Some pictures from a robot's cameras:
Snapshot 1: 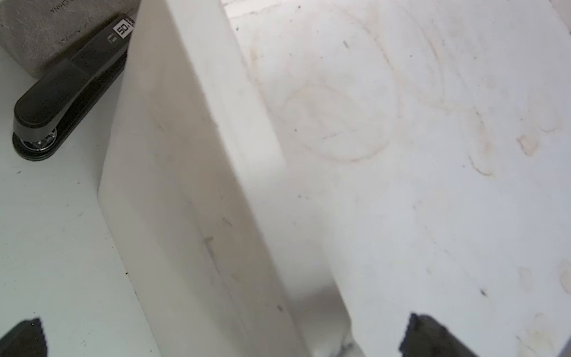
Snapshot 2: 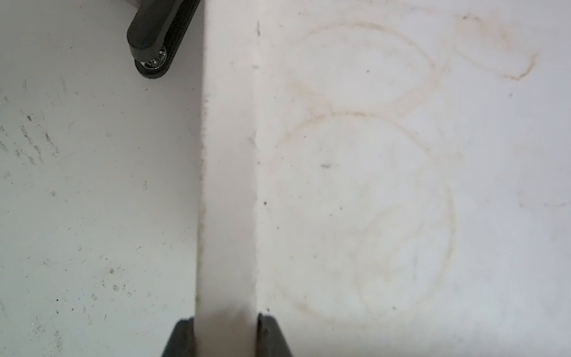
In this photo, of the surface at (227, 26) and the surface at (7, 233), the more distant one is the surface at (7, 233).
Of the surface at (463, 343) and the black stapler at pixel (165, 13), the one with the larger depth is the black stapler at pixel (165, 13).
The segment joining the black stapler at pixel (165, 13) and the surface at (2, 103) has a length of 19.8 cm.
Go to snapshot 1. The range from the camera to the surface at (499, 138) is 18.4 cm.
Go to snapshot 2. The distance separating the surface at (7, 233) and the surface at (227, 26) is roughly 36.8 cm.
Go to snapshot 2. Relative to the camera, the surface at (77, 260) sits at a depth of 34.3 cm.
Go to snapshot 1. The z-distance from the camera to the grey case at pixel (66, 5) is 29.7 cm.
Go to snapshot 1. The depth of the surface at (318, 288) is 9.6 cm.
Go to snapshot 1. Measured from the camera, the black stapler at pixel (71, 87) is 26.9 cm away.
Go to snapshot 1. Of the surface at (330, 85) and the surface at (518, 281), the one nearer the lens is the surface at (330, 85).
